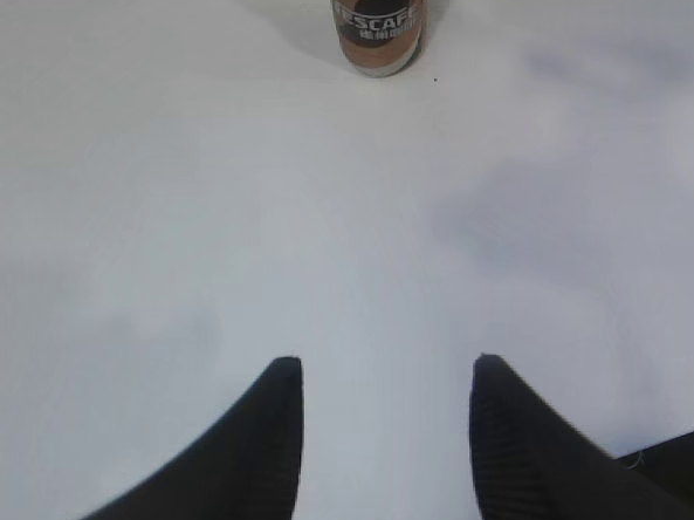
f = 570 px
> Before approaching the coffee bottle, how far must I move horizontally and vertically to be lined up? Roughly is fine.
left 0 centimeters; up 7 centimeters
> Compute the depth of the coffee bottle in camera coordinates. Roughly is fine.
33 centimeters
